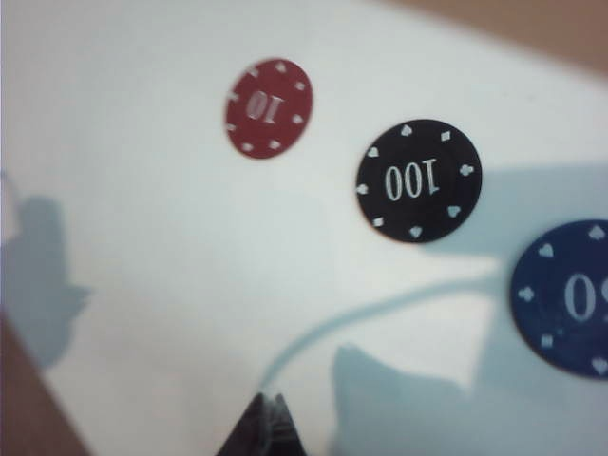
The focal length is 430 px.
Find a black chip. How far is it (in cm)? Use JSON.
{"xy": [418, 181], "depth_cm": 13.3}
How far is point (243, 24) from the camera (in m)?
0.177
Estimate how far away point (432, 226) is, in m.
0.129
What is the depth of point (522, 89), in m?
0.125
